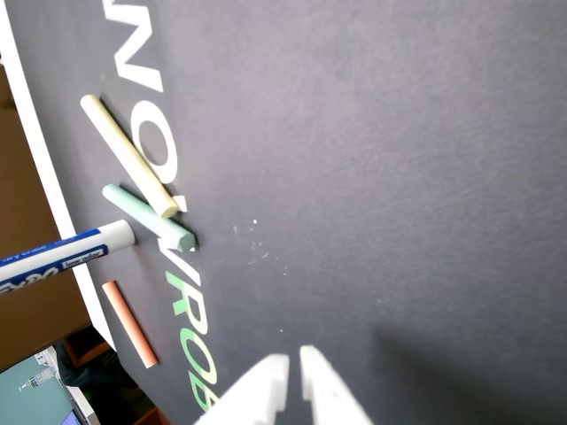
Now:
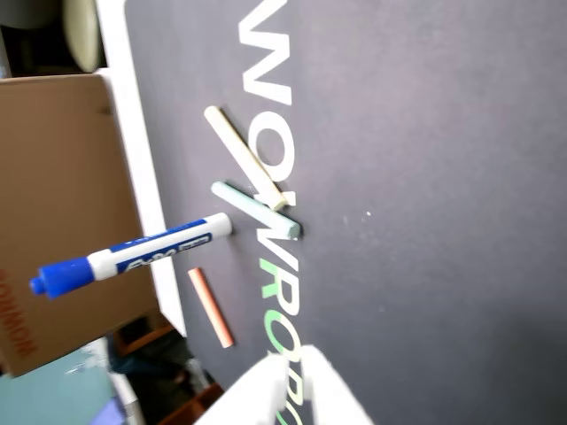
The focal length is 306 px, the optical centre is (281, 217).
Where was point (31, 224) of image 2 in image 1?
out of view
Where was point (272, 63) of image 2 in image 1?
[138, 42]
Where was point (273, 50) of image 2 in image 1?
[137, 26]
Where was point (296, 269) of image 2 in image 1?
[199, 284]
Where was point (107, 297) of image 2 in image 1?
[31, 313]
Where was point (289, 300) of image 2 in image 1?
[198, 318]
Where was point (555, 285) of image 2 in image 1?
[441, 307]
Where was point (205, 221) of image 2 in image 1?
[99, 231]
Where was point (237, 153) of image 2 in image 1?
[120, 151]
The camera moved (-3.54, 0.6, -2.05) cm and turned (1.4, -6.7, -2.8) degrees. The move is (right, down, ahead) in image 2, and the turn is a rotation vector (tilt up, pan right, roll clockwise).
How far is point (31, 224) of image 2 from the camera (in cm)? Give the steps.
Match in image 1: out of view, so can't triangulate
Depth: about 42.2 cm
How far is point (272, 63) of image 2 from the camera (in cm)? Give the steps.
Match in image 1: (138, 42)
Lens distortion: small
With the camera's turn undone = (138, 42) rotated by (-1.4, 6.7, 2.8) degrees = (189, 54)
Parallax in x = 189 - 272 = -83 px
Pixels from centre = 189 - 281 = -92 px
Depth = (focal length * move right - pixels from centre * move ahead) / parallax = (306 * (-3.54) - (-92) * (-2.05)) / (-83) = (-1083.24 - 188.6) / (-83) = -1271.84 / (-83) = 15.3 cm
